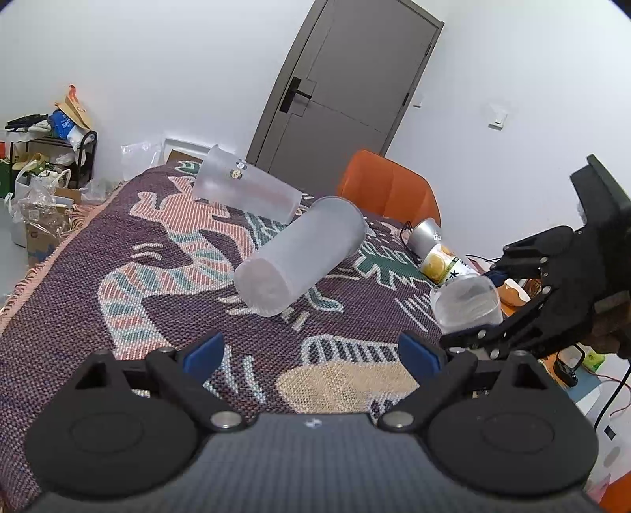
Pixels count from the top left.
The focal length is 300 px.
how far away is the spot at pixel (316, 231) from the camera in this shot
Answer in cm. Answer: around 30.7 cm
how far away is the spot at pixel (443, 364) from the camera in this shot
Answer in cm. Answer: around 9.8 cm
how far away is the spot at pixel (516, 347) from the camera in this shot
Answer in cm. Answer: around 15.6 cm
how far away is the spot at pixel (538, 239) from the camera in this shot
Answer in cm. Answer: around 21.3 cm
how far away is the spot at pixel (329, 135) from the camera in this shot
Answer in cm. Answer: around 175.4 cm
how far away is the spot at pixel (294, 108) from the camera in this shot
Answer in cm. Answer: around 160.4 cm
